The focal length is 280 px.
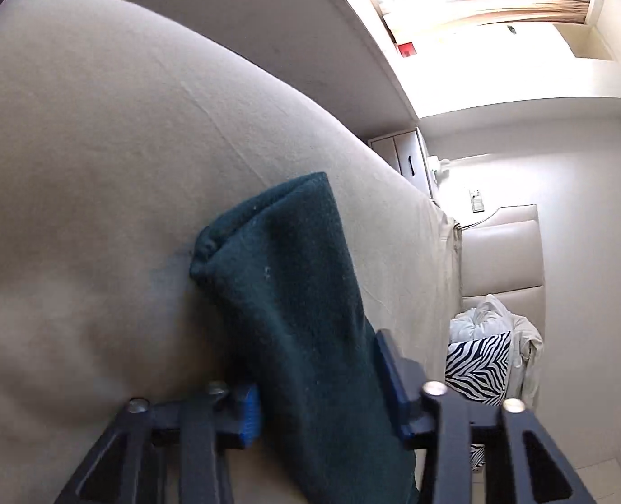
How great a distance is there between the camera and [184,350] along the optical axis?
0.249ft

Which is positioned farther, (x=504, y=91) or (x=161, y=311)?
(x=504, y=91)

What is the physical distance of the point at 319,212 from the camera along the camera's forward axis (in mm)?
112

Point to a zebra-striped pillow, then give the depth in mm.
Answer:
[478,365], 699 mm

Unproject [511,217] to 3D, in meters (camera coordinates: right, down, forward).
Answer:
(1.462, -0.267, 1.620)

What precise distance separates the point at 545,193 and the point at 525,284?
778 mm

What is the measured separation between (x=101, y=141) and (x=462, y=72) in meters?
2.307

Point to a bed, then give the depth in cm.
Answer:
(99, 176), 5.5 cm

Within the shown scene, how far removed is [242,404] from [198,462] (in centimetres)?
2.5

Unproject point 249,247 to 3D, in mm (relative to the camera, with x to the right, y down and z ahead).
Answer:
(-19, -1, 87)

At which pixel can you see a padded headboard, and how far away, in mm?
(501, 248), 1565 mm

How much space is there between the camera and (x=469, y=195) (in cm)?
189.3

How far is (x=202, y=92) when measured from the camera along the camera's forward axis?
0.083m

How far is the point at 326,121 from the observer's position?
0.546 feet

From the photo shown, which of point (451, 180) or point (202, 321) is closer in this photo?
point (202, 321)

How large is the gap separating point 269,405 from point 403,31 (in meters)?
2.539

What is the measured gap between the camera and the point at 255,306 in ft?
0.273

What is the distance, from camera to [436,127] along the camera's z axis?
1868mm

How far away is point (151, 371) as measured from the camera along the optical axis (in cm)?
6.6

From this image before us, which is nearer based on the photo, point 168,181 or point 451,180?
point 168,181
